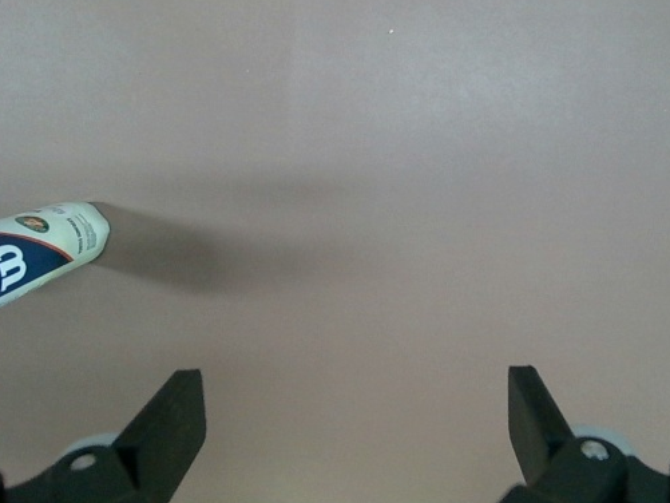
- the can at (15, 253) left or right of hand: Left
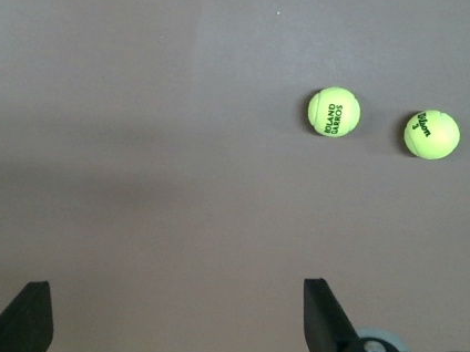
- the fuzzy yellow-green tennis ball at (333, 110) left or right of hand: Right
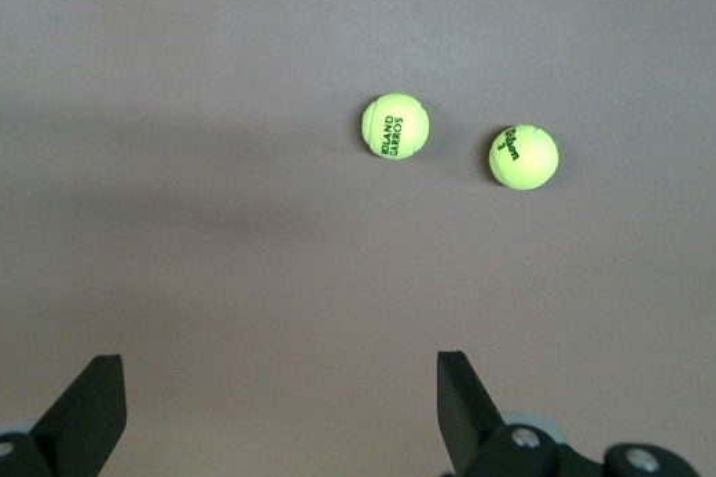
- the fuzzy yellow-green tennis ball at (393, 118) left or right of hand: Right
